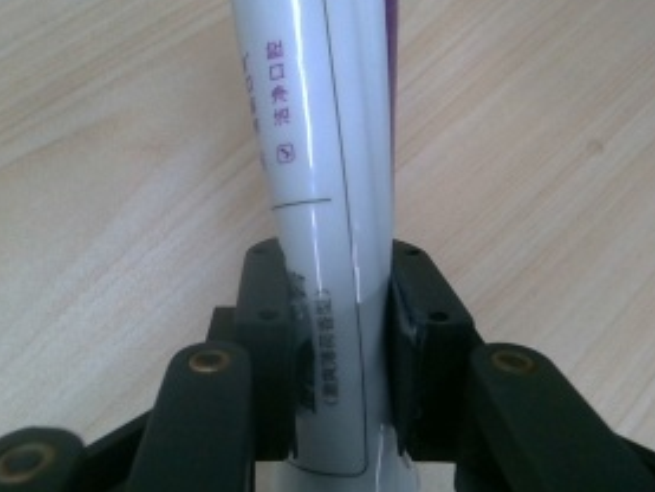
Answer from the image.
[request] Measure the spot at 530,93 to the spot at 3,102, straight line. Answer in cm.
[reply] approximately 17.6 centimetres
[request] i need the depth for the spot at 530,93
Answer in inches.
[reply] approximately 7.5 inches
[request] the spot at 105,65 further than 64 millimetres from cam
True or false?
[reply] true
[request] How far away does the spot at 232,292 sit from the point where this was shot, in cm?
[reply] approximately 15.1 centimetres
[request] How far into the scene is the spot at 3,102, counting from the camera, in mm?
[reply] approximately 147 millimetres
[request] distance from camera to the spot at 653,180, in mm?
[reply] approximately 195 millimetres
